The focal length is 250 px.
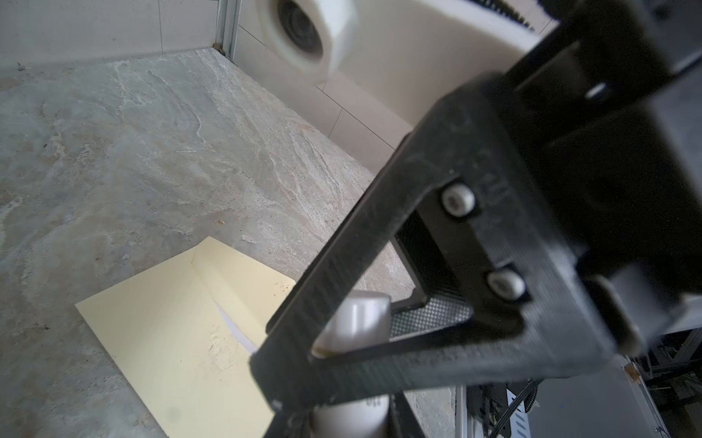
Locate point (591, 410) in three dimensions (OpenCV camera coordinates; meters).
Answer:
(0.484, 0.317, 0.468)

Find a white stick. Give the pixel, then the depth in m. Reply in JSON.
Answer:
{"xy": [357, 322], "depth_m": 0.071}

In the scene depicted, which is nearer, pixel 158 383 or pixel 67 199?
pixel 158 383

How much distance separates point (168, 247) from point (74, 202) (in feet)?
0.34

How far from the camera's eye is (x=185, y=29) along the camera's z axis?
50.8 cm

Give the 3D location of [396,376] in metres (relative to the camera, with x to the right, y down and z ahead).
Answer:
(0.014, 0.034, 0.062)

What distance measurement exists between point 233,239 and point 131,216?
11.2 centimetres

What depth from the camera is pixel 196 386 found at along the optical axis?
0.23 meters

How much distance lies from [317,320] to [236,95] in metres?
0.56

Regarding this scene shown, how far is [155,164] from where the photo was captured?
333mm

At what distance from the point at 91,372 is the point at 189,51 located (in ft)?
1.84

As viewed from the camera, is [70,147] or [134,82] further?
[134,82]

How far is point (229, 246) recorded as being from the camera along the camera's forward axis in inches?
12.55

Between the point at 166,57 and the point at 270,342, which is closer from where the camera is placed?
the point at 270,342

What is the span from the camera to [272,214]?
37.9cm

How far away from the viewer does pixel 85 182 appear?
280mm

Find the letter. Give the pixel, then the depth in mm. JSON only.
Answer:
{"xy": [235, 329], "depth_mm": 266}

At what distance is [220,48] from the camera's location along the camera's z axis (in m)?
0.59

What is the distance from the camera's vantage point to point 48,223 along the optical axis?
0.800 feet
